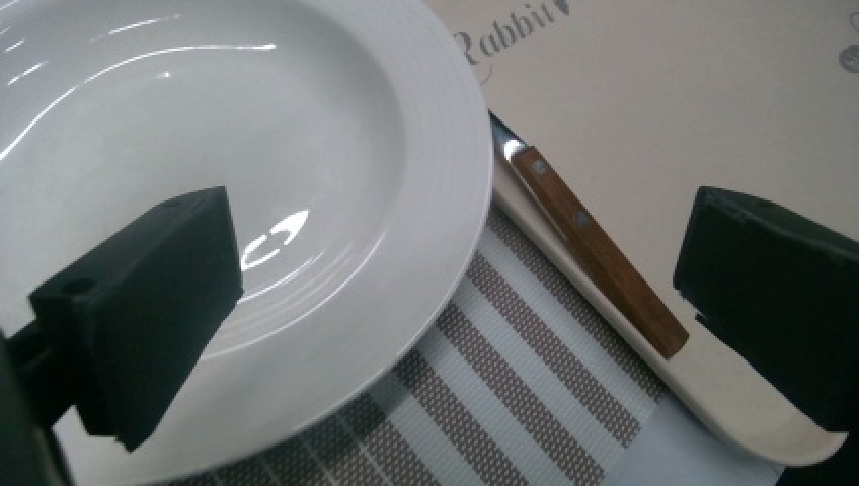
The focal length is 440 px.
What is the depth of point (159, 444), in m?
0.11
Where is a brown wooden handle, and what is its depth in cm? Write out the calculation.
Position in the image: (618, 280)
Opposite edges: (515, 154), (675, 350)
Span in the image = √((675 - 515)² + (350 - 154)²) = 253 px
Actual span ≈ 9.8 cm
Distance from the camera = focal length × actual span / span in the image = 440 × 9.8 / 253 = 17.0 cm
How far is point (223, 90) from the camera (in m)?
0.18
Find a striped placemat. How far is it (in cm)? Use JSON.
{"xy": [513, 403], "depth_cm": 15.7}
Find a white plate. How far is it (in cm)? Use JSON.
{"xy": [298, 102], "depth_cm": 18.7}
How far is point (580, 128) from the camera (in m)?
0.21
